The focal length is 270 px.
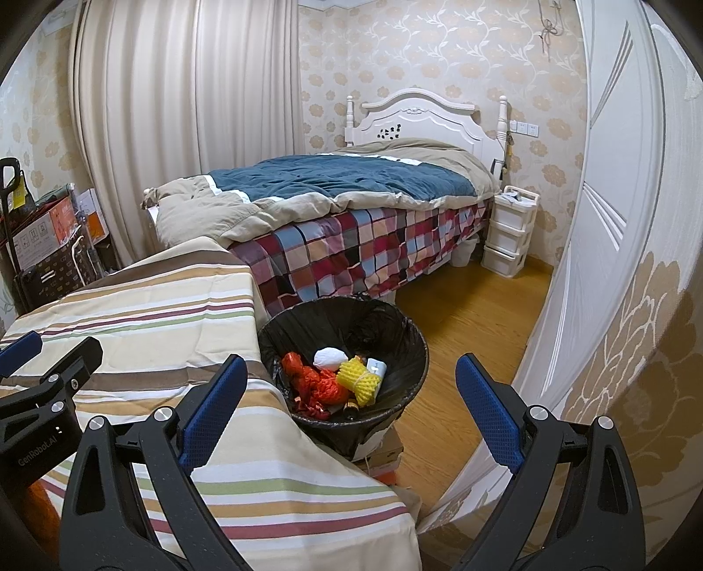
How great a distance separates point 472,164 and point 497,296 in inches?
34.16

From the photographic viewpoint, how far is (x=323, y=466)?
0.230m

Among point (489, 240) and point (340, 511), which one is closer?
point (340, 511)

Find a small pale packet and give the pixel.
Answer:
(378,367)

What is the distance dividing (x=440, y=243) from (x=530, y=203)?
847mm

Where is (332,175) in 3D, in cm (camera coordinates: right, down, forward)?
(-8.8, -48.3, 114.7)

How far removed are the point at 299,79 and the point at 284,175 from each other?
171.7cm

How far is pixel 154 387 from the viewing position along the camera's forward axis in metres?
0.230

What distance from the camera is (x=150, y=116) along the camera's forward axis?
1.268 meters

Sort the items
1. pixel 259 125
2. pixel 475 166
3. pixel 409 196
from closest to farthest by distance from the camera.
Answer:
pixel 409 196 → pixel 475 166 → pixel 259 125

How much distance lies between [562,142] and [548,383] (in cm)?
187.8

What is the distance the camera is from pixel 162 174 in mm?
1548

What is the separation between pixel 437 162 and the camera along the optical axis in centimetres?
154.8

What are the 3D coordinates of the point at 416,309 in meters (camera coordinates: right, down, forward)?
(0.335, 0.134, 1.393)

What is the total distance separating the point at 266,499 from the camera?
5.98 inches

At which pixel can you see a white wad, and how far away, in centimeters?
(330, 358), 46.4 centimeters

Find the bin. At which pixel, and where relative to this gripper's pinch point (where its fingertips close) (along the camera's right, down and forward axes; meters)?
(418, 347), offset (0.102, 0.064, 0.282)

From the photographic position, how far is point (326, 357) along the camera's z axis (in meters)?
0.465

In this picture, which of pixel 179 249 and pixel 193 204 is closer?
pixel 179 249

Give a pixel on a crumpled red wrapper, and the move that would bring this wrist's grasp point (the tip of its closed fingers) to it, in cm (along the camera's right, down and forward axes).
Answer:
(320, 386), offset (-5.3, 13.3, 29.4)

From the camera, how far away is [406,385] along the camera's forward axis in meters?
0.364
